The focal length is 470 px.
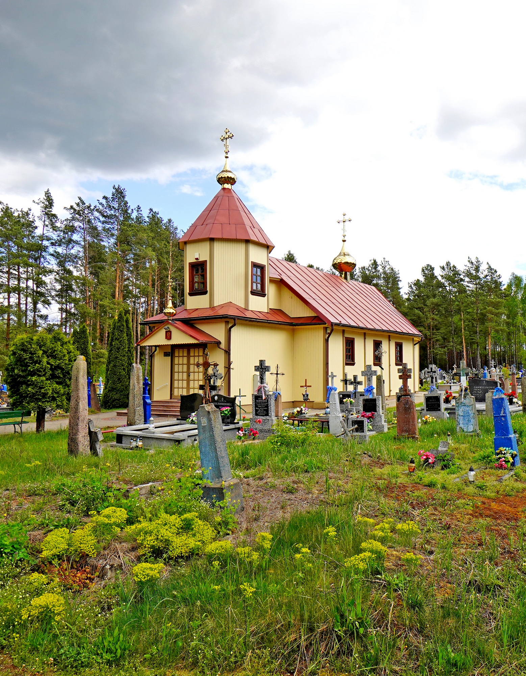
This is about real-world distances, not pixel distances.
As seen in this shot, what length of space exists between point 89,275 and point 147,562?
3441 centimetres

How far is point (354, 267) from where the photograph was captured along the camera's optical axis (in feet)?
92.3

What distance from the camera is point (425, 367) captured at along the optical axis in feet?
174

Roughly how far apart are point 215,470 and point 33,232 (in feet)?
109

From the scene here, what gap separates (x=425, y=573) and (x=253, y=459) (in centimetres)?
423

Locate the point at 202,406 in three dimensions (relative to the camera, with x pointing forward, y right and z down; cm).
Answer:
(576, -74, 84)

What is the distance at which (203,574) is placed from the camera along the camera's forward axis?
12.5 ft

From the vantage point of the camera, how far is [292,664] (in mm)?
2941

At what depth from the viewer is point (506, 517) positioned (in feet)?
16.9

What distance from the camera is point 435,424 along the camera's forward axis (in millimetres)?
11406

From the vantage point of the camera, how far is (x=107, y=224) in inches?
1467

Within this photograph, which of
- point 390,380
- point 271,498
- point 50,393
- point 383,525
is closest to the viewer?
point 383,525

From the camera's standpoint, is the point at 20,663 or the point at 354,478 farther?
the point at 354,478

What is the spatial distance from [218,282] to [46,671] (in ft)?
53.1

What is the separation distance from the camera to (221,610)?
3326 millimetres

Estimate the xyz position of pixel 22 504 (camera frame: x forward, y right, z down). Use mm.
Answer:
(5793, -2947, 2042)

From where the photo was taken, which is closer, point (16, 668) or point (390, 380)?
point (16, 668)

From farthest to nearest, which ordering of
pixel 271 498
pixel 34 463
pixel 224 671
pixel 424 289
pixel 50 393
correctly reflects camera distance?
pixel 424 289, pixel 50 393, pixel 34 463, pixel 271 498, pixel 224 671

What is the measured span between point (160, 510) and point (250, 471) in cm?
252

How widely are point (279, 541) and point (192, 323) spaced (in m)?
14.4

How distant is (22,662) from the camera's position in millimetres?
3062

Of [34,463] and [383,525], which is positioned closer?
[383,525]

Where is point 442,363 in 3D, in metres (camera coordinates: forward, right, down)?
(52.94, 20.08, 2.82)
